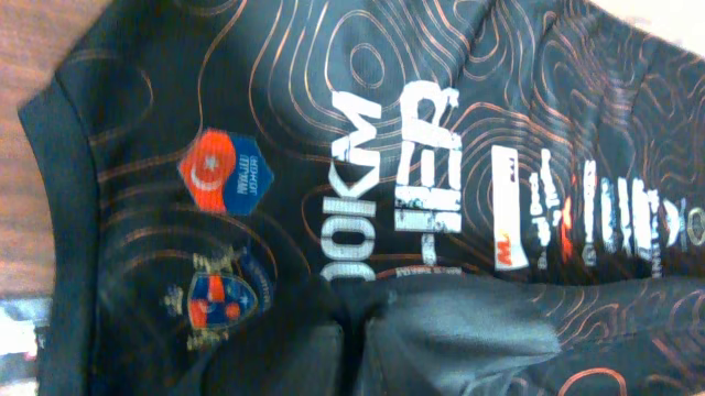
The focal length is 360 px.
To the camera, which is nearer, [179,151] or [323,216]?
[179,151]

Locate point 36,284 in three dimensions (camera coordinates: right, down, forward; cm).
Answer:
(-11.8, 3.2, 13.1)

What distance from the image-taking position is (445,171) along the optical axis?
0.231 meters

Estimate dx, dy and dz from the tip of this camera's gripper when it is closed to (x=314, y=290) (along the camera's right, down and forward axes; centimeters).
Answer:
(-2.0, 1.2, 8.4)

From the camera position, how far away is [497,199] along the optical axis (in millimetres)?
251

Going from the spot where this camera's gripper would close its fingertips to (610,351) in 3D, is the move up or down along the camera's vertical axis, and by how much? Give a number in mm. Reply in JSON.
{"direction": "down", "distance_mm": 94}

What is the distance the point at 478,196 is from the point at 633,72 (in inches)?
10.73

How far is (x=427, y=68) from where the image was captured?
233mm

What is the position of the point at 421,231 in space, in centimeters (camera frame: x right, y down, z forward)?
(4.0, 2.0, 21.6)

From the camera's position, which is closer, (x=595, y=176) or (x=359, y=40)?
(x=359, y=40)

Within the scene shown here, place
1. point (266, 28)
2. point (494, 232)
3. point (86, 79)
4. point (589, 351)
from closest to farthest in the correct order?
1. point (86, 79)
2. point (266, 28)
3. point (494, 232)
4. point (589, 351)

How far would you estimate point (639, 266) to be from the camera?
33.2 cm

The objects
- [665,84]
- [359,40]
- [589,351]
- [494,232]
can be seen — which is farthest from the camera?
[665,84]

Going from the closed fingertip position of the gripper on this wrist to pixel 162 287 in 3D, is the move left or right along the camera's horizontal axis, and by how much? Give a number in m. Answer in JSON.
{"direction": "left", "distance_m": 0.080}

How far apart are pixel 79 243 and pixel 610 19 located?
1.535ft

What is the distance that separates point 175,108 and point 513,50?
0.812ft

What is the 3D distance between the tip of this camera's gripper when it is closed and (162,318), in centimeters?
9.7

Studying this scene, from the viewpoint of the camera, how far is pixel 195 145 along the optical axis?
0.527 ft

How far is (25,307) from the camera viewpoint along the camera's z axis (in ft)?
0.423

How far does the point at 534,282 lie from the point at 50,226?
0.925ft

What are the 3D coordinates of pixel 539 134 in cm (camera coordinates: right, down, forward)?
(14.5, -5.1, 28.1)

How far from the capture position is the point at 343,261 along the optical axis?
7.48 inches

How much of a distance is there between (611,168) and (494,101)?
157 millimetres

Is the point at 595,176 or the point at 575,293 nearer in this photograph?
the point at 575,293

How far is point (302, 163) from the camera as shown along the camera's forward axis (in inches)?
7.27

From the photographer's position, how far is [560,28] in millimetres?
311

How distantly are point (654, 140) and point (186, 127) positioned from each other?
0.447m
